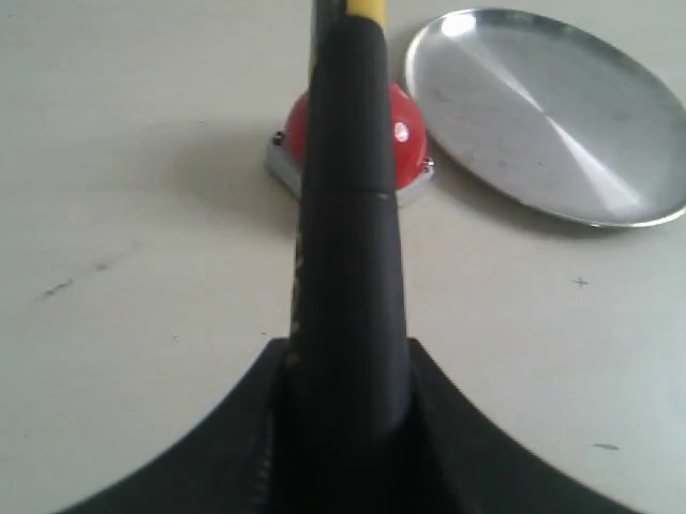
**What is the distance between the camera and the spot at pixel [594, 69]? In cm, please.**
51.3

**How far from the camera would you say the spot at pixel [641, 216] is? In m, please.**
0.397

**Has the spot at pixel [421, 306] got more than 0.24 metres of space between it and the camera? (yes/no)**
yes

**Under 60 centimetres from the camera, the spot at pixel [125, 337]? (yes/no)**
yes

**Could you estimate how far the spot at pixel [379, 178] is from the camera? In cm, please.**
11.0

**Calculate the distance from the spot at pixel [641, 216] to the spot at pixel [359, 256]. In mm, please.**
371

